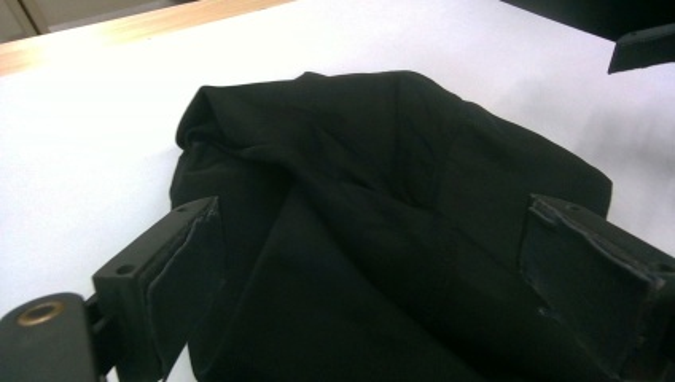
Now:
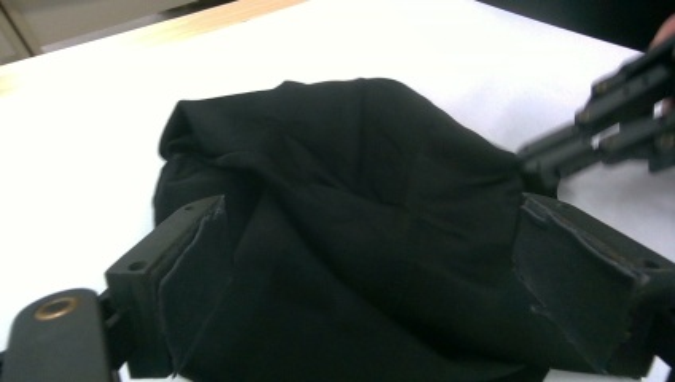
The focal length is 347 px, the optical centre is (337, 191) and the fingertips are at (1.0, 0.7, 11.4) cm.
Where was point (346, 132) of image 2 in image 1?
[380, 128]
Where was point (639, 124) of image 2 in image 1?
out of view
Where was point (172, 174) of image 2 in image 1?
[191, 163]
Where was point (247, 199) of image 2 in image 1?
[274, 195]
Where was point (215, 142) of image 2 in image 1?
[240, 132]
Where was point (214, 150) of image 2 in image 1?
[238, 141]
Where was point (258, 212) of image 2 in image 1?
[286, 209]
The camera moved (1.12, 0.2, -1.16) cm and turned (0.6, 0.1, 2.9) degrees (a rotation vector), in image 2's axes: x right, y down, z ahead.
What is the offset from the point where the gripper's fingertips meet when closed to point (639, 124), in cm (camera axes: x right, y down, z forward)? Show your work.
Match in image 1: out of view, so can't triangulate
Depth by eye ≈ 18.9 cm
Right of the camera ≈ 16.6 cm
Down from the camera ≈ -3.7 cm
Offset = (right, down, depth) - fingertips = (16.6, -3.7, 18.9) - (1.0, 0.7, 11.4) = (15.6, -4.4, 7.5) cm
Is that point where the fingertips would close? no
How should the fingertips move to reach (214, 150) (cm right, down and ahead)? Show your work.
Match in image 1: (238, 141)
Lens distortion: small, but the point shifts too little to triangulate reliably
Depth by eye ≈ 21.4 cm
Right of the camera = (x - centre x) × depth / focal length = (214 - 337) × 21.4 / 347 = -7.6 cm
Down from the camera = (y - centre y) × depth / focal length = (150 - 191) × 21.4 / 347 = -2.5 cm
Offset = (right, down, depth) - fingertips = (-7.6, -2.5, 21.4) - (1.0, 0.7, 11.4) = (-8.6, -3.2, 10.0) cm
Is that point where the fingertips would close? no
